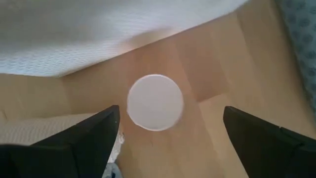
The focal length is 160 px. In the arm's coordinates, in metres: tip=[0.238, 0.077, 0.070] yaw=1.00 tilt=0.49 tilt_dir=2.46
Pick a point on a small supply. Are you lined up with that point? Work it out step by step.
Small supply: at (155, 102)
Spot straight below the gripper: (169, 115)
Error right in the image ≈ -0.011 m
Error up in the image ≈ 0.010 m
Image right, in the arm's axes = (cos(yaw), sin(yaw)) = (cos(1.00), sin(1.00)) = (0.540, 0.841)
Image up, in the arm's axes = (-sin(yaw), cos(yaw)) = (-0.841, 0.540)
Move = error right × image right + error up × image up = -0.011 × (0.540, 0.841) + 0.010 × (-0.841, 0.540) = (-0.014, -0.004) m
Goal = tip + move = (0.238, 0.077) + (-0.014, -0.004) = (0.224, 0.073) m
Distance to move = √((-0.014)² + (-0.004)²) = 0.015 m
Lined up (within 0.02 m)? 0.015 < 0.02, so yes
